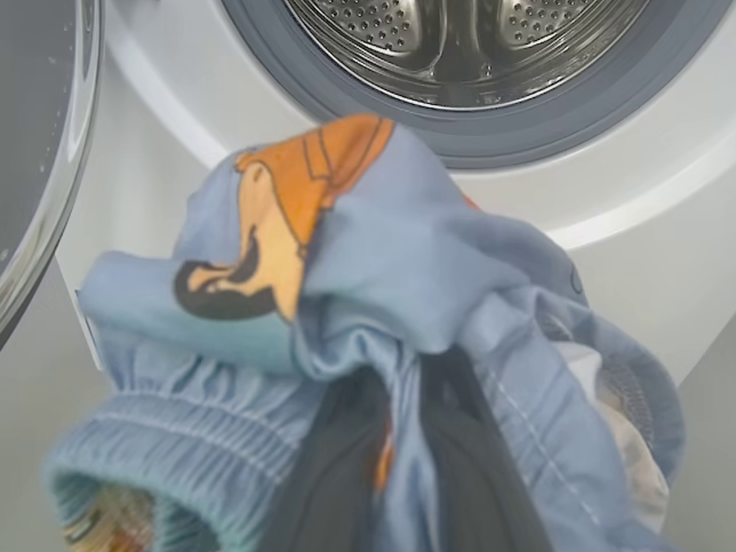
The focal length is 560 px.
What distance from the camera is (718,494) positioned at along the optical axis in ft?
1.83

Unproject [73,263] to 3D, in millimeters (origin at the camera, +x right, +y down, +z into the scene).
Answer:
(-234, -10, 472)

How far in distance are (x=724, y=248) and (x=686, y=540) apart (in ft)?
0.94

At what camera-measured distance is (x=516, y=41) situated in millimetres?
386

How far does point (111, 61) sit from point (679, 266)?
435mm

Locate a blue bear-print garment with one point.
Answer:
(375, 261)

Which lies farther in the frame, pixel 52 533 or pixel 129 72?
pixel 52 533

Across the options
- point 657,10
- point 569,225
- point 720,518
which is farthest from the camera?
point 720,518

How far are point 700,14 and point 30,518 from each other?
24.26 inches

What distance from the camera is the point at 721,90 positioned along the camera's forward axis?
1.146ft

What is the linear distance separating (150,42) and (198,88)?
0.127 ft

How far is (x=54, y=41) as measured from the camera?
259 millimetres

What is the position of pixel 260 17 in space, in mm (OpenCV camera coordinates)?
(-66, -157, 342)

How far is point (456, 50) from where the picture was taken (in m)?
0.40

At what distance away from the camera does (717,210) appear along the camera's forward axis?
1.301ft

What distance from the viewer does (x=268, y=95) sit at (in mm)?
377

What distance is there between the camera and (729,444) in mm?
604
